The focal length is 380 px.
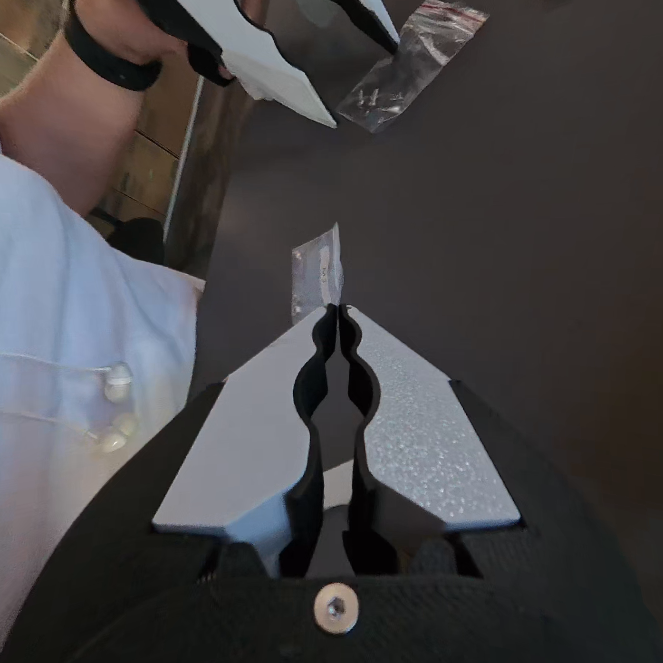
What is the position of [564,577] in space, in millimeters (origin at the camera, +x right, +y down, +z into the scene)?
(35, 37, 55)

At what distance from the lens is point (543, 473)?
71 millimetres

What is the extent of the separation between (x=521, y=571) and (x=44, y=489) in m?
0.202

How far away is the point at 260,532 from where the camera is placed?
66 millimetres

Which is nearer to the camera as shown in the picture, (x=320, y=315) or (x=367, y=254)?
(x=320, y=315)

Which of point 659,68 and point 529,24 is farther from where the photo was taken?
point 529,24

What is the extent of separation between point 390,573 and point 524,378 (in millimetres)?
86

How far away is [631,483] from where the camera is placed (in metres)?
0.109

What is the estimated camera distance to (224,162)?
2289 mm

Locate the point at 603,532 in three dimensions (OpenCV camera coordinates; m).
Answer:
(0.045, 0.033, 0.060)

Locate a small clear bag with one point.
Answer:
(316, 268)

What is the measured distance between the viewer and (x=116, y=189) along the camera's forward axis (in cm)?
226.6

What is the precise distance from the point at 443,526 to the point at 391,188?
0.534ft

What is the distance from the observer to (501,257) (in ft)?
0.487

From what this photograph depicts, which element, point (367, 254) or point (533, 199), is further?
point (367, 254)

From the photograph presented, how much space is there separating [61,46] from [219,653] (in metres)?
0.360

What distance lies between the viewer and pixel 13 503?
16.6cm

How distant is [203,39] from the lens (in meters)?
0.195
